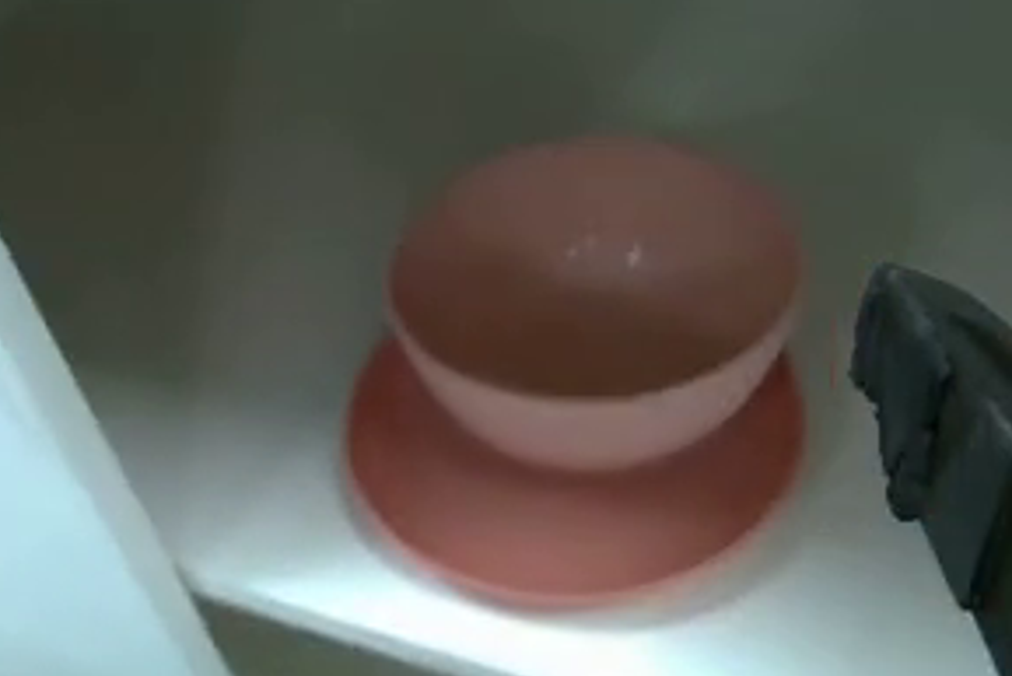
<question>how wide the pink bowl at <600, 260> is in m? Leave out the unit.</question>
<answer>0.128</answer>
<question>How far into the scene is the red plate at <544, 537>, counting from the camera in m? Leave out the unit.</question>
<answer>0.372</answer>
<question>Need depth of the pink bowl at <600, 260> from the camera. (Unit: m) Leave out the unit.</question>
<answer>0.425</answer>
